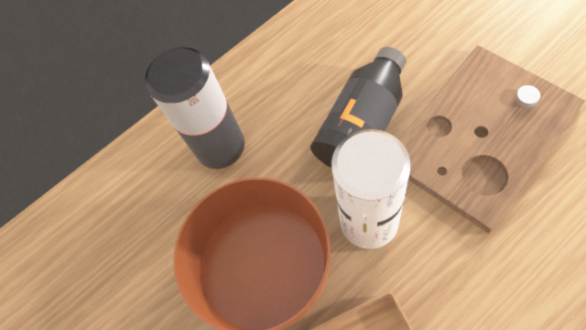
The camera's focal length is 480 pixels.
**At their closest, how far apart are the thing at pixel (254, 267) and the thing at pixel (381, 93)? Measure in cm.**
around 4.9 cm

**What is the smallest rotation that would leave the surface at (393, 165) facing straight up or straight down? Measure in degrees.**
around 0 deg

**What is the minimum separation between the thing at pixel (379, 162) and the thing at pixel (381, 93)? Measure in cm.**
around 1.3 cm

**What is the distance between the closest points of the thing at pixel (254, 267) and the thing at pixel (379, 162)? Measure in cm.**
around 1.4 cm

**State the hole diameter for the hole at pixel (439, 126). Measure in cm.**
around 2.3 cm

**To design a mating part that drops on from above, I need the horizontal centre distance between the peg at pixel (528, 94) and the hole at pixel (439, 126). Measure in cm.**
around 8.8 cm

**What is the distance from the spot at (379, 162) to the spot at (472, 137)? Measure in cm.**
around 17.3 cm

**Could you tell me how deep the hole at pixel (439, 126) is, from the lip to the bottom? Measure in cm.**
around 0.6 cm

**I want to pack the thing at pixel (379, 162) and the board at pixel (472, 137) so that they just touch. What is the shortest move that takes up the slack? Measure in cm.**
around 3.0 cm

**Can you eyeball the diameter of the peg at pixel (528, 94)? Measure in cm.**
around 2.0 cm

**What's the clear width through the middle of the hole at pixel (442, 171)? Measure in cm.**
around 0.9 cm

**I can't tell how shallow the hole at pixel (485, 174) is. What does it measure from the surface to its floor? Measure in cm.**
around 0.9 cm

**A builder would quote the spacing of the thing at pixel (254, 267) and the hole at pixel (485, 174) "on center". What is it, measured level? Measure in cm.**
around 21.8 cm

